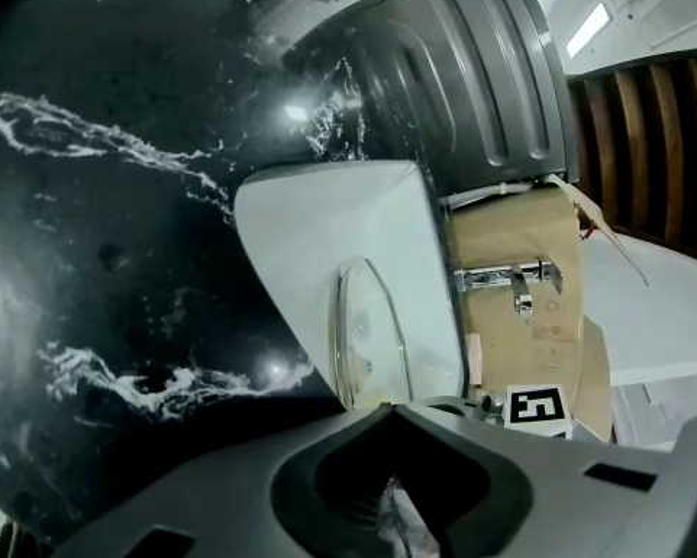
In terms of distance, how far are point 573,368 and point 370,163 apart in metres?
0.597

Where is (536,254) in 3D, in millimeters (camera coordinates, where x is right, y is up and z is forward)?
(349, 55, 321)

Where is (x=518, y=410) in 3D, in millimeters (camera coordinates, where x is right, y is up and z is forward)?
(161, -128, 150)

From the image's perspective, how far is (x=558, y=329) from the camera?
1.062 feet

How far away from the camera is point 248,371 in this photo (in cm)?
5.9

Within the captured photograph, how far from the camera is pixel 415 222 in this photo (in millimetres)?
334

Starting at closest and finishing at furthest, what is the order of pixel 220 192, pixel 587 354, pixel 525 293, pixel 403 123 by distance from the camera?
pixel 220 192
pixel 403 123
pixel 525 293
pixel 587 354

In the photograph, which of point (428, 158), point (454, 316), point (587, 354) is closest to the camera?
point (428, 158)

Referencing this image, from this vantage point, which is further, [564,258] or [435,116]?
[435,116]

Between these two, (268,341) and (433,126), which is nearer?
(268,341)

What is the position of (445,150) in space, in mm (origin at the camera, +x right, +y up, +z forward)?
(210, 301, 435)

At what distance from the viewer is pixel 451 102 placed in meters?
0.369

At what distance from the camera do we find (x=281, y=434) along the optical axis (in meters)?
0.074

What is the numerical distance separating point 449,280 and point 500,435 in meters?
0.320

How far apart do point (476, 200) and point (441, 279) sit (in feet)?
0.928

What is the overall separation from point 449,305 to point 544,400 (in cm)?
23.2

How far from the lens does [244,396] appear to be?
0.056m

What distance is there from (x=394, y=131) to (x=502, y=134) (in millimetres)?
366

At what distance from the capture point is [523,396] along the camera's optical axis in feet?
0.539

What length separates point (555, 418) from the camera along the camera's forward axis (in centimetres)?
11.4

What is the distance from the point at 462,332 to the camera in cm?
37.5

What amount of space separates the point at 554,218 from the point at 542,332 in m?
0.246

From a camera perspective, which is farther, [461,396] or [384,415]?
[461,396]
